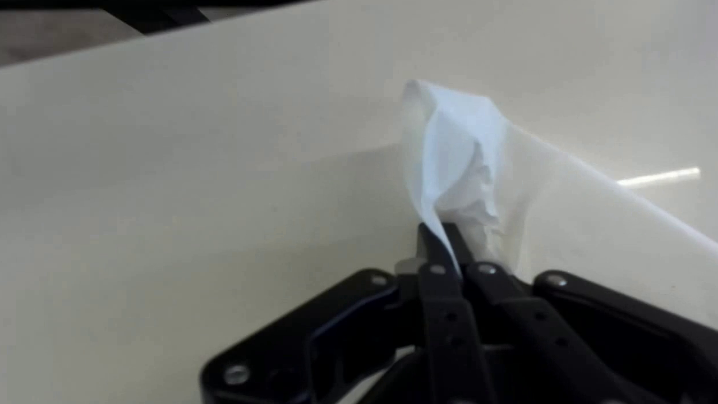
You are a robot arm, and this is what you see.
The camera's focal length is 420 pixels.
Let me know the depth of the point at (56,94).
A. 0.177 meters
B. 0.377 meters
A
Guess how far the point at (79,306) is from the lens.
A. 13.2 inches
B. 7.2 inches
B
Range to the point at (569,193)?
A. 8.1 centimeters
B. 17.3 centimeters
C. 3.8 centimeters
B
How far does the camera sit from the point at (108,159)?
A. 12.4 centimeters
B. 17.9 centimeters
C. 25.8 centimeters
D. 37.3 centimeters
B
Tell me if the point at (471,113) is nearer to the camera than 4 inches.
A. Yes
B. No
B
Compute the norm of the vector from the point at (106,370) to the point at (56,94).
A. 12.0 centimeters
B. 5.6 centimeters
A
